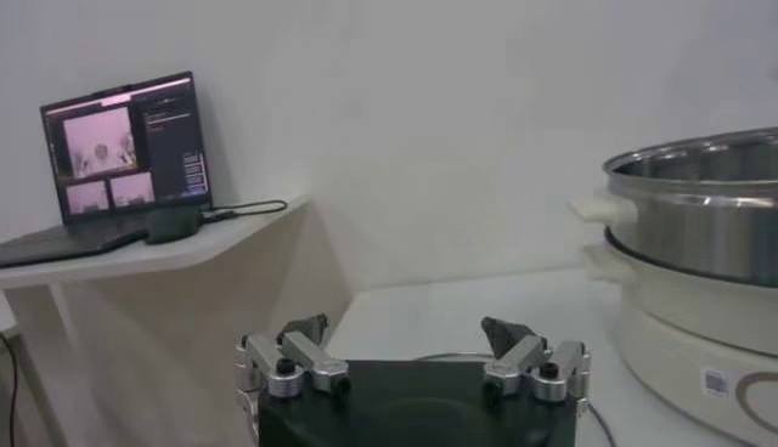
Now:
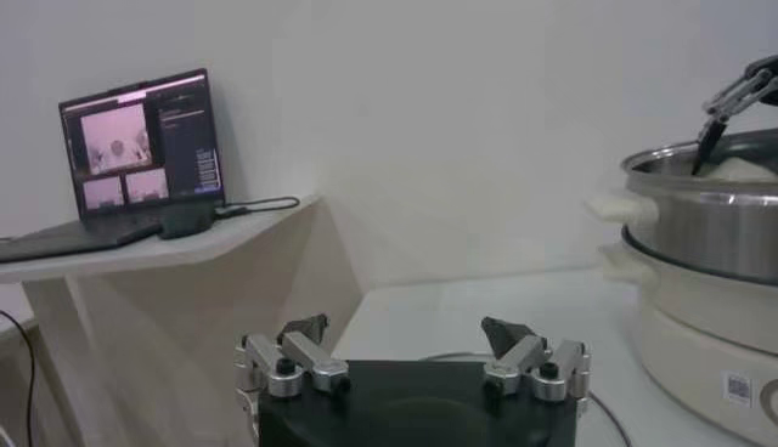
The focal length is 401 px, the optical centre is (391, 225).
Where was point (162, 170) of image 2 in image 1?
[147, 174]
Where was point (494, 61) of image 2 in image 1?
[479, 63]
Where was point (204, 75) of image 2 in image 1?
[190, 78]
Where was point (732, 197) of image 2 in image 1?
[708, 199]
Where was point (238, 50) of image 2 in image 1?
[224, 53]
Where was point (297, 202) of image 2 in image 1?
[284, 205]
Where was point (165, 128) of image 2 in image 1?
[151, 131]
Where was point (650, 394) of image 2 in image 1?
[634, 390]
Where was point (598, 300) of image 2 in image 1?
[584, 299]
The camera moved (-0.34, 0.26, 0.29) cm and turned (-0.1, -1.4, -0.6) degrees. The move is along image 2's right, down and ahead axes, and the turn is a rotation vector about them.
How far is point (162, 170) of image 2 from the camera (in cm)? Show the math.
In image 1: (147, 174)
Lens distortion: small
With the camera's turn undone = (147, 174) rotated by (0.1, 1.4, 0.6) degrees = (161, 172)
Shift in y = 172 − 170 = 2 px, too small to triangulate
Estimated depth ≈ 77.2 cm
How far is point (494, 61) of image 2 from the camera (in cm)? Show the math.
In image 1: (479, 63)
Lens distortion: small
With the camera's turn undone = (479, 63) rotated by (0.1, 1.4, 0.6) degrees = (491, 62)
Shift in x = 491 − 494 = -3 px, too small to triangulate
Estimated depth ≈ 65.8 cm
